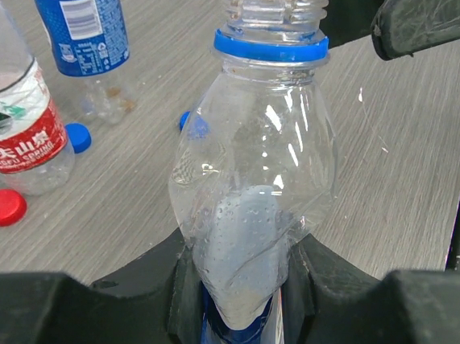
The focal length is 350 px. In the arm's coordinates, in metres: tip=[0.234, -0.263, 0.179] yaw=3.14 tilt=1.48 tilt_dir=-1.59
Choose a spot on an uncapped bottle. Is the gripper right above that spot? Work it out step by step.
Uncapped bottle: at (262, 161)
Spot straight below the gripper: (240, 219)
Error right in the picture ≈ -0.002 m
Error up in the picture ≈ -0.016 m (measured parallel to the ground, though from here the point appears above the landing spot)
Picture right, in the arm's axes = (cos(yaw), sin(yaw)) = (cos(3.14), sin(3.14)) = (-1.000, 0.002)
Picture up, in the arm's axes = (-sin(yaw), cos(yaw)) = (-0.002, -1.000)
Move = error right × picture right + error up × picture up = -0.002 × (-1.000, 0.002) + (-0.016) × (-0.002, -1.000) = (0.002, 0.016) m
Goal = tip + move = (0.234, -0.263) + (0.002, 0.016) = (0.236, -0.247) m
Length of the move = √(0.002² + 0.016²) = 0.016 m
Lined up (within 0.02 m)? 0.016 < 0.02, so yes
